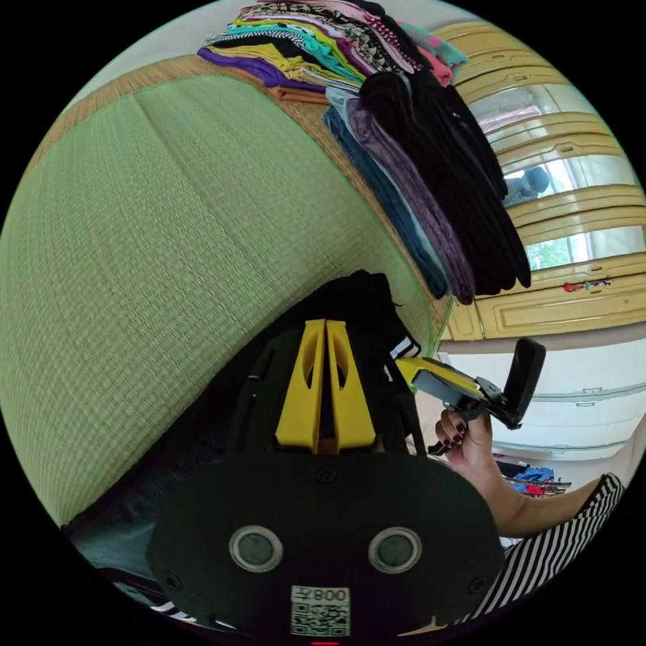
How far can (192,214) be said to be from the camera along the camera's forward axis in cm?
16.8

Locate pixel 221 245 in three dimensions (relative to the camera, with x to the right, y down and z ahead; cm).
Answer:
(-11.1, -8.5, 18.6)

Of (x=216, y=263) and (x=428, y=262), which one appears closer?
(x=216, y=263)

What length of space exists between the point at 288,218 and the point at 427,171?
26.6 cm

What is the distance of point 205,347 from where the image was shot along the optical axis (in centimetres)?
17.1

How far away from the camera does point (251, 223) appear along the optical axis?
0.206 m

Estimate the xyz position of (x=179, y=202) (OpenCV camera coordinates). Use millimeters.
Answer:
(-163, -138, 159)

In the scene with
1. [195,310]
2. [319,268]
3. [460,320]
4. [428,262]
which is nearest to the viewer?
[195,310]

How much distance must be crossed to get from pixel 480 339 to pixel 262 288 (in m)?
1.893

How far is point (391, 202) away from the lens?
33.6 centimetres

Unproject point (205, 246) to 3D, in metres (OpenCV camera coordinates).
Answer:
(-0.125, -0.083, 0.177)

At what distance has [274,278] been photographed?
0.714ft

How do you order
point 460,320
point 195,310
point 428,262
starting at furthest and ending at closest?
point 460,320 > point 428,262 > point 195,310

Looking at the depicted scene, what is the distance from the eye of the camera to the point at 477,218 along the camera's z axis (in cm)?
25.4

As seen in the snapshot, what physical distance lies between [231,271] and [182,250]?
5.9 cm

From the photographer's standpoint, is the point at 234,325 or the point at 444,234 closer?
the point at 234,325

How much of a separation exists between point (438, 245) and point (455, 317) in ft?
4.547

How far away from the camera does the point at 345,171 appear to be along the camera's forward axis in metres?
0.302

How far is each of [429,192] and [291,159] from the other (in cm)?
25.3

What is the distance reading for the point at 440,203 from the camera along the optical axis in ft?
0.937

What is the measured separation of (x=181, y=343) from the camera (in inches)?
6.24

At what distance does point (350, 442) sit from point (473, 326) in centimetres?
179.8
